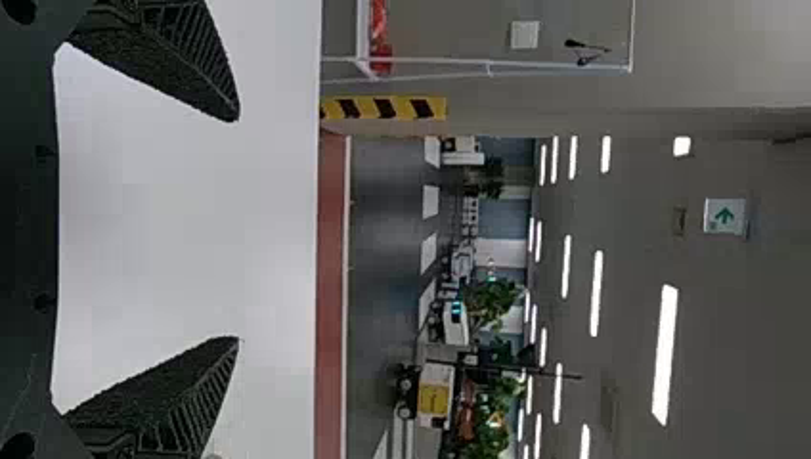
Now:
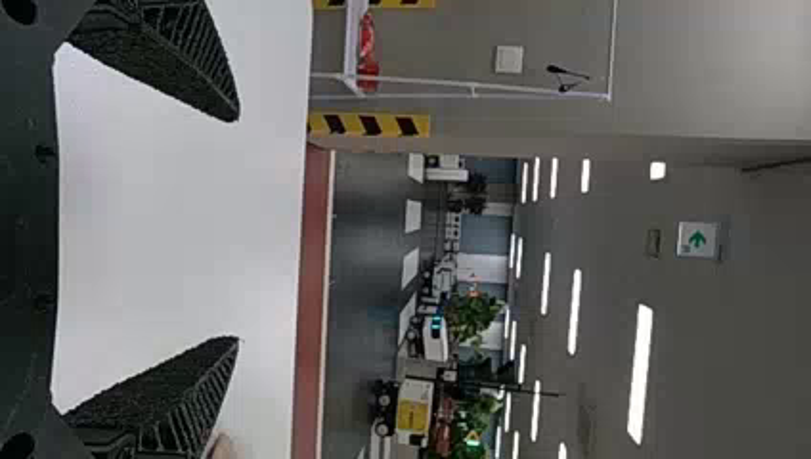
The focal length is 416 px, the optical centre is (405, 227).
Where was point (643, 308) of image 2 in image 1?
[668, 289]
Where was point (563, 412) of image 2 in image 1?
[585, 394]
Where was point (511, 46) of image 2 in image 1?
[527, 22]
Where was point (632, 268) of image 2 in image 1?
[655, 248]
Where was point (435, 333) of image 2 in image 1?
[455, 318]
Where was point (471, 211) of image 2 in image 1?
[488, 195]
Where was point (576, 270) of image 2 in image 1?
[597, 252]
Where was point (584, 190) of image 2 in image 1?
[604, 169]
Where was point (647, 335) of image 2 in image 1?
[672, 316]
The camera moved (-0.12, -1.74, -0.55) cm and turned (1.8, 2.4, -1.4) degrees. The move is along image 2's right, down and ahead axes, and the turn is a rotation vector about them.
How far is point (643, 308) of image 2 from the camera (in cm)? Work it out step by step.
Match in image 1: (668, 289)
Lens distortion: small
With the camera's turn undone = (668, 289) rotated by (-1.8, -2.4, 1.4) degrees = (644, 307)
Parallax in x = 644 - 643 = 1 px, too small to triangulate
Estimated depth ~ 372.6 cm
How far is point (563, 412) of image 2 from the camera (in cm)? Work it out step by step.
Match in image 1: (585, 394)
Lens distortion: small
With the camera's turn undone = (585, 394) rotated by (-1.8, -2.4, 1.4) degrees = (563, 411)
Parallax in y = 411 - 412 = -1 px, too small to triangulate
Estimated depth ~ 632.7 cm
